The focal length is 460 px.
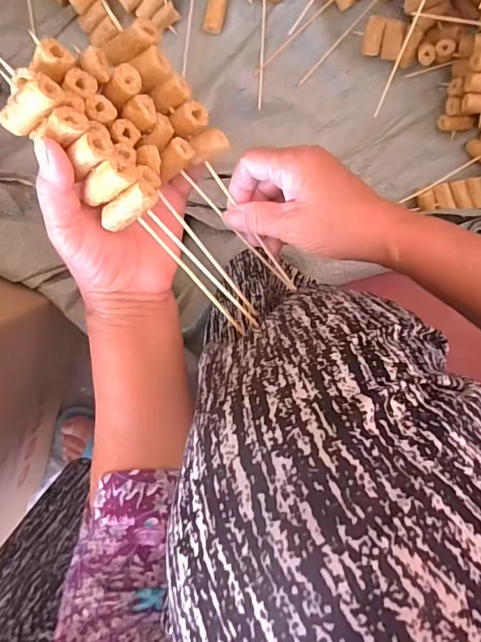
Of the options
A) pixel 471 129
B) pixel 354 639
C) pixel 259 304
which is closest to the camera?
pixel 354 639

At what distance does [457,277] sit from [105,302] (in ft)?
0.751

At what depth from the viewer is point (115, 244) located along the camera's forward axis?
0.984 feet

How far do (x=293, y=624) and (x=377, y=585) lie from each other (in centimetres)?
2.4

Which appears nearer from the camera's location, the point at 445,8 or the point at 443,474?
the point at 443,474

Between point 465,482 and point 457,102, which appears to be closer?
point 465,482

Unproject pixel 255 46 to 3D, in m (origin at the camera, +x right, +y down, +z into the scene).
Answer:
(0.017, -0.312, 0.507)

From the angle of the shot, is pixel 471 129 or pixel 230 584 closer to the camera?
pixel 230 584

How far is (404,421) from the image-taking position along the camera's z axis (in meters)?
0.161

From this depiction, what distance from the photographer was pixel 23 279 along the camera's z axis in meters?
0.453

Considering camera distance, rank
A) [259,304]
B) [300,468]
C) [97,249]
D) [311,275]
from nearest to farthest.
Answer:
[300,468] < [97,249] < [259,304] < [311,275]

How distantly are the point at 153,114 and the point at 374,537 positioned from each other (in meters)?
0.266

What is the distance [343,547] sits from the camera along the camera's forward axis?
0.428 feet

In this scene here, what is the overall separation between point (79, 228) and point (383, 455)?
22.3cm

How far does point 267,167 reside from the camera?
0.305 m

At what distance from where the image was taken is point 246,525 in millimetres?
143

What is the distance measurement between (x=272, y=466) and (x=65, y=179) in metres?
0.205

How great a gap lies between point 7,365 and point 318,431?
343mm

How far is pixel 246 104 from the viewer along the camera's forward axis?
0.526 m

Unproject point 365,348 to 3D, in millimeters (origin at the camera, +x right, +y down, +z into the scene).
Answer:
(51, 11, 188)

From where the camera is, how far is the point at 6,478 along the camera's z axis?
52.1 cm

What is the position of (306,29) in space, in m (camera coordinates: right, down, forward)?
(0.075, -0.330, 0.503)

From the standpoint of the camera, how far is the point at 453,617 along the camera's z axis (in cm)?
12.8
